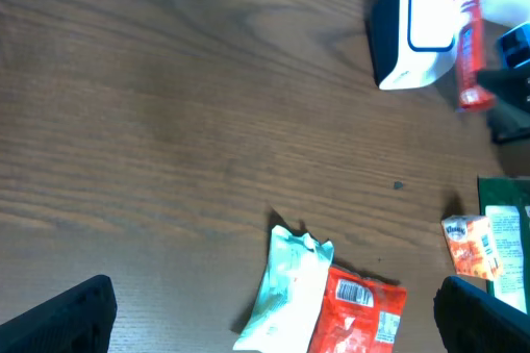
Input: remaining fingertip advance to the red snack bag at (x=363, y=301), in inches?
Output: 7.8in
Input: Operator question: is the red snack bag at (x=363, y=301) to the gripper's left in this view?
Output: No
